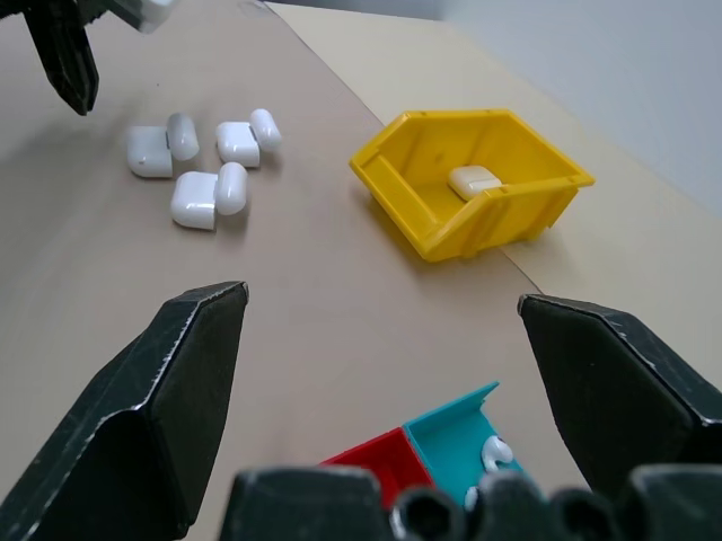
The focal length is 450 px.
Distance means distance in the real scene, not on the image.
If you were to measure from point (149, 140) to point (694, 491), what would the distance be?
0.36 meters

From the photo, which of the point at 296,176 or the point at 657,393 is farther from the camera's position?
the point at 296,176

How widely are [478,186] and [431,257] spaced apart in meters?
0.12

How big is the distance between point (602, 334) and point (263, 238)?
0.883ft

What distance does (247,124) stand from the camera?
37.6cm

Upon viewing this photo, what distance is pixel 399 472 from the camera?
21.4cm

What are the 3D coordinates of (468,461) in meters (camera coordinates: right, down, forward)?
(0.062, 0.103, 0.238)

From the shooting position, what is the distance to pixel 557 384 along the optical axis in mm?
86

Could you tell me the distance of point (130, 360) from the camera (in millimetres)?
63

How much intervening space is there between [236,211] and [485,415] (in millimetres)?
204

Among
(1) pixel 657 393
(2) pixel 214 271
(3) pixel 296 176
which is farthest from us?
(3) pixel 296 176

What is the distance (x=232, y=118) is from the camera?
1.340 ft

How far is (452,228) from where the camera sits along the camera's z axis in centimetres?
31.2

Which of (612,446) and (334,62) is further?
(334,62)

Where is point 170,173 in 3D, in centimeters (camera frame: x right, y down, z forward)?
(-13.6, -7.3, 32.9)

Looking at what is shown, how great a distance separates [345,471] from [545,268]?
14.30 inches

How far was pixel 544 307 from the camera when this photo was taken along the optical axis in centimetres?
9.2

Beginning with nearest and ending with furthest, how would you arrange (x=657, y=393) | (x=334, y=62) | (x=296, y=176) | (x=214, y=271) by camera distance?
(x=657, y=393), (x=214, y=271), (x=296, y=176), (x=334, y=62)

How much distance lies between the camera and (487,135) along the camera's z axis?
0.42m

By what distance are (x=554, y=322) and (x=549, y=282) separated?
301 mm

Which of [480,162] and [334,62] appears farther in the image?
[334,62]

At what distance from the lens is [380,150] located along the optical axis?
364 millimetres

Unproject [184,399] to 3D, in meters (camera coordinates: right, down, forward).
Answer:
(-0.025, 0.019, 0.064)
